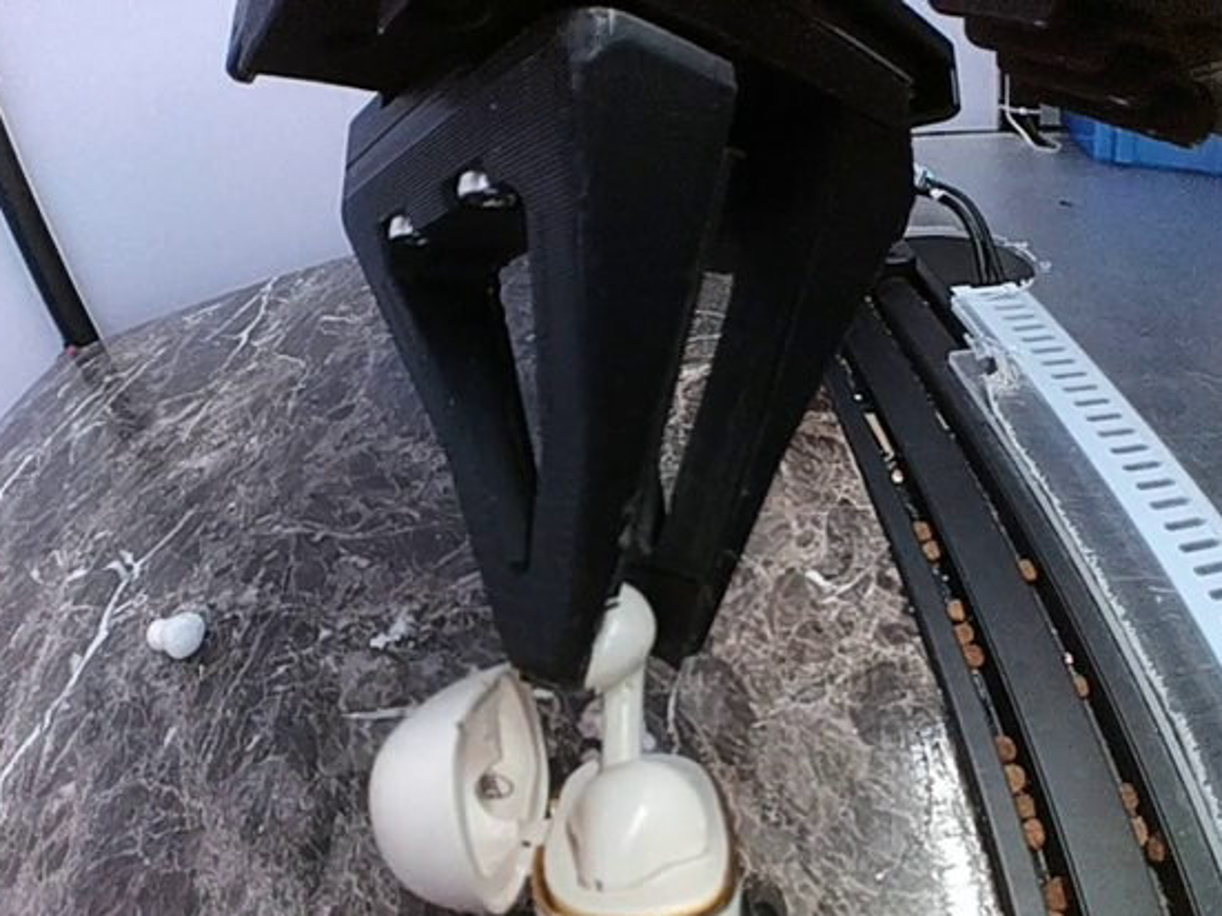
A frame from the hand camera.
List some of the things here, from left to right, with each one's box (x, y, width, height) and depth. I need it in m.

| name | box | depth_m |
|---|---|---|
| small white plastic piece | [146, 612, 60, 49] | 0.260 |
| small white plastic piece | [585, 586, 71, 181] | 0.099 |

